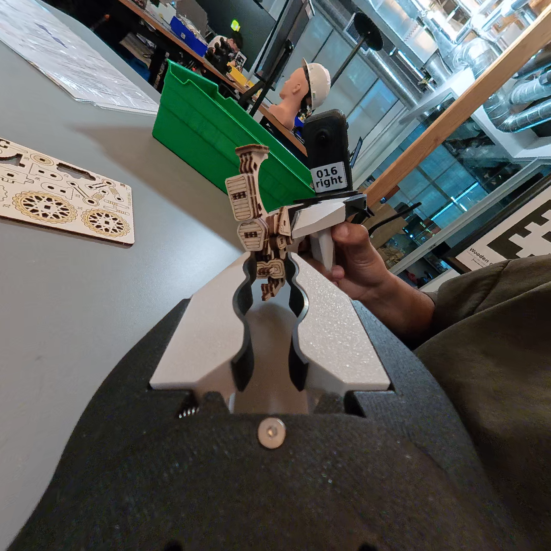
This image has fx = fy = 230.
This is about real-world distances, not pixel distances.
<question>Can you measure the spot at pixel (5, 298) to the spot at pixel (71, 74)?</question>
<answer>386 mm.</answer>
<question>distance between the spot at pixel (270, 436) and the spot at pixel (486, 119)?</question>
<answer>4581 mm.</answer>
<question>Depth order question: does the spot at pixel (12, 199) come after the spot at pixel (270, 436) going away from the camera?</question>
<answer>Yes.</answer>
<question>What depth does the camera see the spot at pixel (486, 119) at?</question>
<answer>3039 mm.</answer>
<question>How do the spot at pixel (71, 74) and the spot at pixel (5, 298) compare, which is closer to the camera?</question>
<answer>The spot at pixel (5, 298).</answer>
